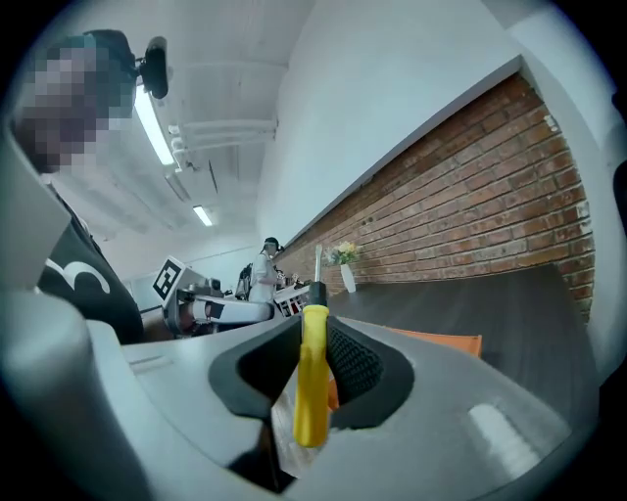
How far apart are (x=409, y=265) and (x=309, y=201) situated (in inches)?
39.70

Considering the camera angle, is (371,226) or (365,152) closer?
(365,152)

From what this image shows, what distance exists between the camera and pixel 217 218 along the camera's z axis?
4.046 metres

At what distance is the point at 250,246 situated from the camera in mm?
4739

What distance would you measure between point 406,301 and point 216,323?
703mm

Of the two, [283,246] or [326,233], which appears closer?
[326,233]

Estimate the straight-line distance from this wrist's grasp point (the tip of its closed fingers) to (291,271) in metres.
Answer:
2.854

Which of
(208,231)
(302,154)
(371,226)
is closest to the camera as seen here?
(371,226)

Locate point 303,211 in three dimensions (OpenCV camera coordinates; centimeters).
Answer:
(-11.8, -39.0, 153.4)

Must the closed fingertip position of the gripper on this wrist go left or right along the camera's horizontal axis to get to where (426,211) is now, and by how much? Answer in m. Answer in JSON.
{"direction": "right", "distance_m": 0.559}

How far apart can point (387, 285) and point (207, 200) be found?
3413 mm

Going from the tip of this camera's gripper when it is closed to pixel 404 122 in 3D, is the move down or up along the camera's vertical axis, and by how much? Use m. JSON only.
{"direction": "up", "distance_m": 0.587}

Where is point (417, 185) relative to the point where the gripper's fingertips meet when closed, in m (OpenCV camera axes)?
(0.520, -0.368, 0.511)

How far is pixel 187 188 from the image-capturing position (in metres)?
1.980

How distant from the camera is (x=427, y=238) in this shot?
2.117 feet

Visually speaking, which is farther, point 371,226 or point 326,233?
point 326,233

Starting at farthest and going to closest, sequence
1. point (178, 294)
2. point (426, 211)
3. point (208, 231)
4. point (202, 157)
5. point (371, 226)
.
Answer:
point (208, 231), point (202, 157), point (371, 226), point (426, 211), point (178, 294)

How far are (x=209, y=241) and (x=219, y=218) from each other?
83.2 centimetres

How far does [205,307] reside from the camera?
0.153 m

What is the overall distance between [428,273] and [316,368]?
84.3 centimetres

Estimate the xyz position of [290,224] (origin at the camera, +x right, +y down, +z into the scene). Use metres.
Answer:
(-0.322, -0.325, 1.962)

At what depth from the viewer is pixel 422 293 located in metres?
0.591

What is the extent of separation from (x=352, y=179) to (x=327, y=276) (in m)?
1.120

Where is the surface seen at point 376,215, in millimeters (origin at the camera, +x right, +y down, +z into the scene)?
(398, -211, 896)

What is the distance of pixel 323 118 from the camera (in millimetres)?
865

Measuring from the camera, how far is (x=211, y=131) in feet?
4.073

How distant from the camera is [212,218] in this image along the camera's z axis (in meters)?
3.684
